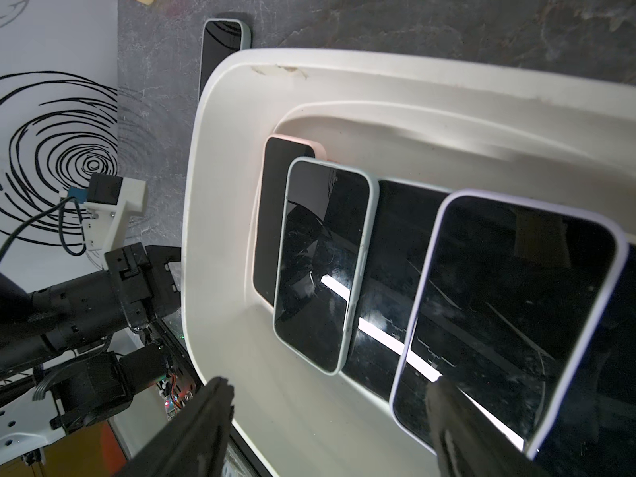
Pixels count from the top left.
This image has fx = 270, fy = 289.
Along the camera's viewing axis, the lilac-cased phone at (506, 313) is 13.1 centimeters out.
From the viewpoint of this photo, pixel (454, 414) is 7.9 centimeters away.
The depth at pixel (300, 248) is 20.9 centimeters.
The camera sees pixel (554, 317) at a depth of 11.9 centimeters.
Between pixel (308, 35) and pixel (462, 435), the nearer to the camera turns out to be pixel (462, 435).
